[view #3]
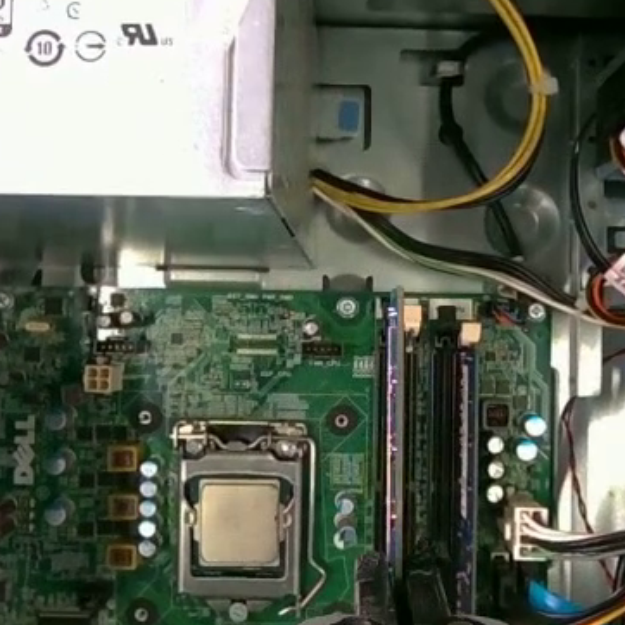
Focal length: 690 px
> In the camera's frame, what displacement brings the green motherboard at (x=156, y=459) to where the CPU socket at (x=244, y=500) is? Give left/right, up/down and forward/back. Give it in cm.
3cm to the right, then 1cm down, then 0cm back
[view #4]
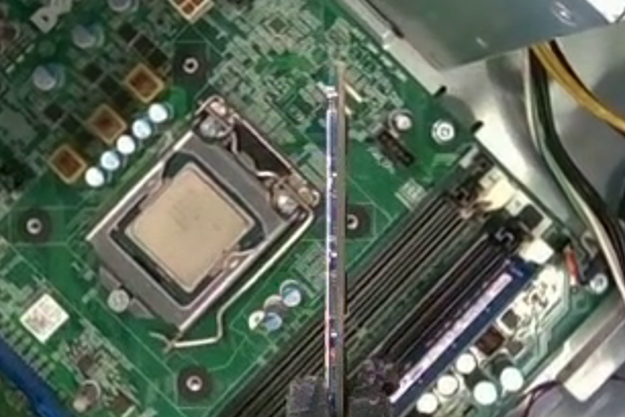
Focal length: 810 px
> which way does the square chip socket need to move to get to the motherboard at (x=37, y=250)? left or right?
left
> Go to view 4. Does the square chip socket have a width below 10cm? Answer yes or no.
yes
